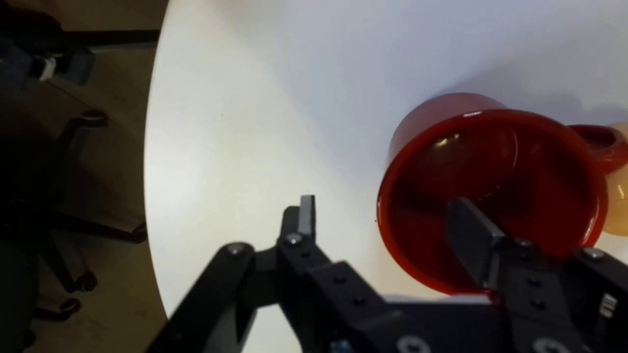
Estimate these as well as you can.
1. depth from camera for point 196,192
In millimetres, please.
278 millimetres
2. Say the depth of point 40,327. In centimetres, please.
157.7 centimetres
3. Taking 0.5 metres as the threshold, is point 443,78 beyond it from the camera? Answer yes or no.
no
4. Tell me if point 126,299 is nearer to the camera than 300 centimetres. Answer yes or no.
yes
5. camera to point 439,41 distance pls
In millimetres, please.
209 millimetres
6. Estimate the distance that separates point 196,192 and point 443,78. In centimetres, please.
19.3 centimetres
